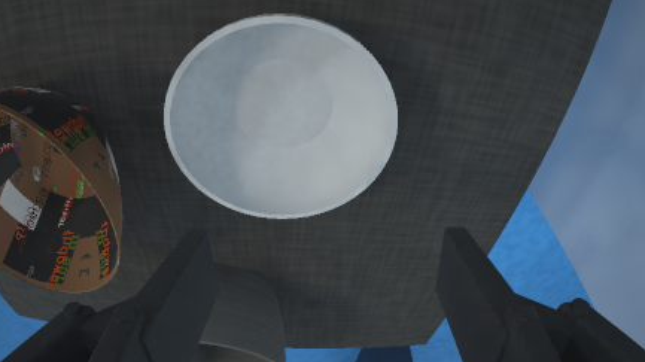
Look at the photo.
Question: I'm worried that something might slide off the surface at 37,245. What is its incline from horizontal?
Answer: 67°.

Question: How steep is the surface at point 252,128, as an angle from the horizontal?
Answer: 1°.

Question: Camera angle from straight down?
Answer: 39°.

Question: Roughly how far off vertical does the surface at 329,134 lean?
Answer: 67°.

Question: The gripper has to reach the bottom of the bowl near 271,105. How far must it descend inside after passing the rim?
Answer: 3 cm.

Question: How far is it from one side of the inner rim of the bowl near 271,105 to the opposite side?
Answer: 10 cm.

